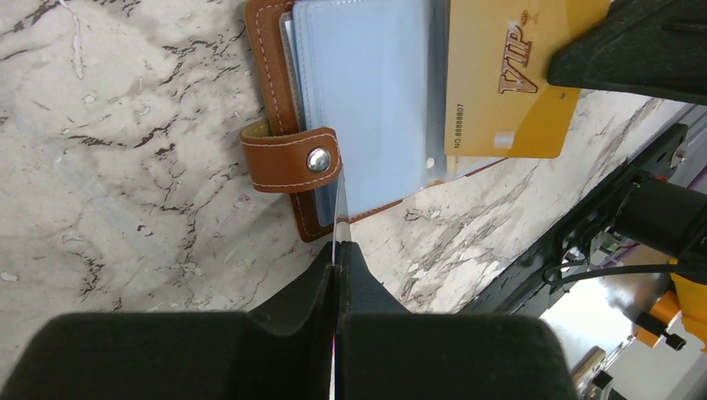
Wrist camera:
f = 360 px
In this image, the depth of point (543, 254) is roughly 33.2 centimeters.
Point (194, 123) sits 12.7 centimeters from the camera.
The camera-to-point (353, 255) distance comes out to 12.4 centimeters.
